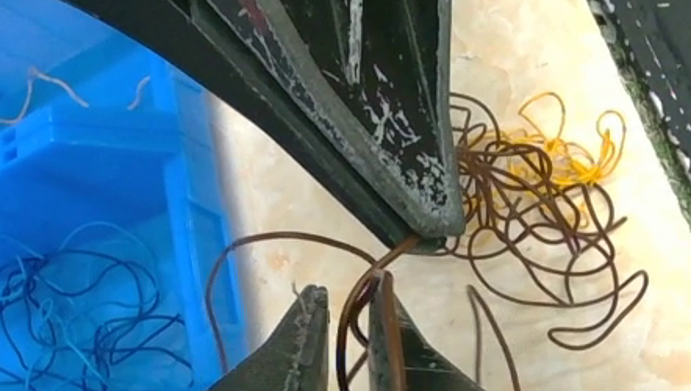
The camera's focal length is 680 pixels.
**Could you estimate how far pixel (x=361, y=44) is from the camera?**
5.5 in.

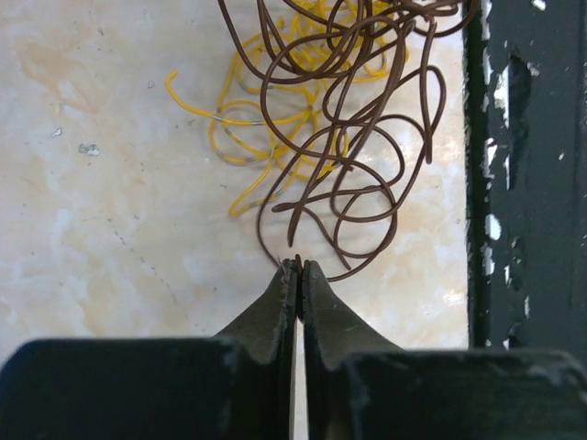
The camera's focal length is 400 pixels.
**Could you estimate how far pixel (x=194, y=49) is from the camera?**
6.5 in.

